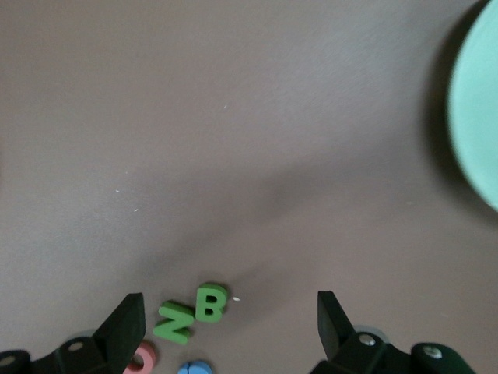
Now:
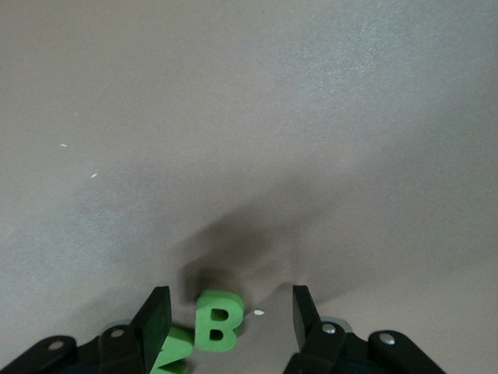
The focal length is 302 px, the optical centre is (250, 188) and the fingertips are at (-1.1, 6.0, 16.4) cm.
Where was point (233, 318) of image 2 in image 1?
[219, 301]
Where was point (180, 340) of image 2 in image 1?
[185, 313]
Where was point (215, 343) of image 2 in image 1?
[208, 317]
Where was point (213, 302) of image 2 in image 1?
[207, 291]
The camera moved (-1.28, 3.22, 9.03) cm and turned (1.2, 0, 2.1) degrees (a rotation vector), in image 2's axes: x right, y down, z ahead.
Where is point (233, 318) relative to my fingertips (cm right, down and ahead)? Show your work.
Same point in image 1: (219, 301)
Lens distortion: small
Corrected for the turn = (219, 301) rotated by (-1.2, 0, -2.1) degrees = (223, 309)
Parallax in x = 223 - 233 = -10 px
Pixels from centre = 223 - 250 = -27 px
Depth = (focal length · move right - pixels from centre · move ahead) / parallax = (302 · (-1.28) - (-27) · 9.03) / (-10) = (-386.56 - (-243.81)) / (-10) = -142.75 / (-10) = 14.3 cm
Right of the camera = (x - centre x) · depth / focal length = (233 - 250) · 14.3 / 302 = -0.8 cm
Down from the camera = (y - centre y) · depth / focal length = (318 - 188) · 14.3 / 302 = 6.2 cm
From the fingertips = (right, down, depth) - fingertips = (-0.8, 6.2, 14.3) - (-1.1, 6.0, 16.4) = (0.3, 0.2, -2.1) cm
If I closed now, would that point be between the fingertips? yes
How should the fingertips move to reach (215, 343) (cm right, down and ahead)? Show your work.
Same point in image 1: (208, 317)
Lens distortion: small
Corrected for the turn = (208, 317) rotated by (-1.2, 0, -2.1) degrees = (213, 326)
Parallax in y = 326 - 343 = -17 px
Pixels from centre = 326 - 188 = 138 px
Depth = (focal length · move down - pixels from centre · move ahead) / parallax = (302 · 3.22 - 138 · 9.03) / (-17) = (972.44 - 1246.14) / (-17) = -273.7 / (-17) = 16.1 cm
Right of the camera = (x - centre x) · depth / focal length = (215 - 250) · 16.1 / 302 = -1.9 cm
Down from the camera = (y - centre y) · depth / focal length = (343 - 188) · 16.1 / 302 = 8.3 cm
From the fingertips = (right, down, depth) - fingertips = (-1.9, 8.3, 16.1) - (-1.1, 6.0, 16.4) = (-0.8, 2.3, -0.3) cm
If I closed now, would that point be between the fingertips? no
